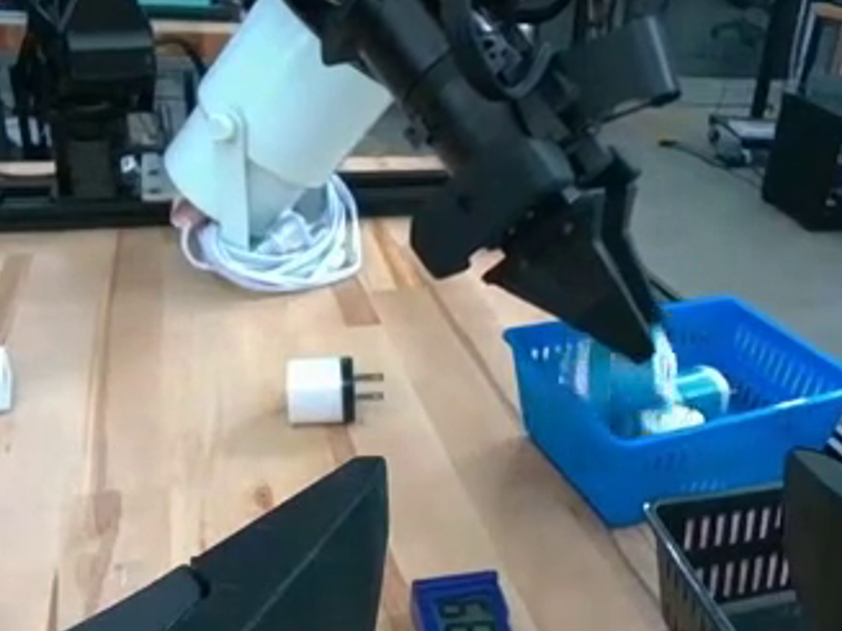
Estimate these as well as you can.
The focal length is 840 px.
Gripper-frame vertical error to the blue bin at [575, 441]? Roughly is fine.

5 inches down

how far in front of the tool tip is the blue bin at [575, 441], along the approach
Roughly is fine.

approximately 10 inches

